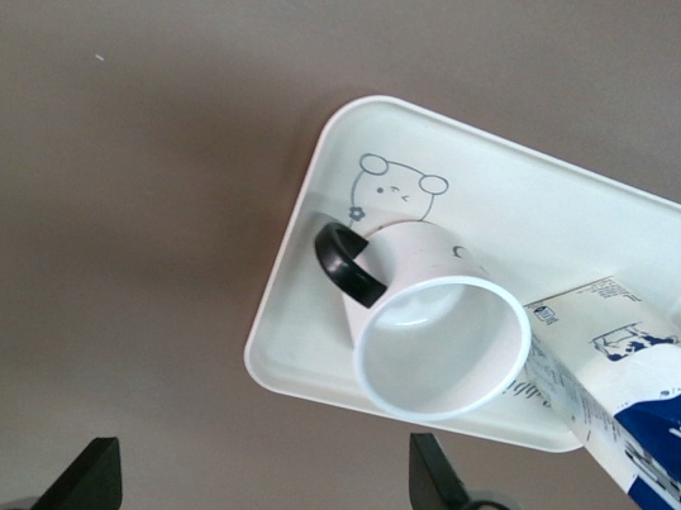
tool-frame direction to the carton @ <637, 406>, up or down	down
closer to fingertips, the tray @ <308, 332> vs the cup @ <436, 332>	the tray
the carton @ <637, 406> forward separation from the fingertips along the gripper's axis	8.9 cm
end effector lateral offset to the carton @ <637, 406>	right 18.7 cm
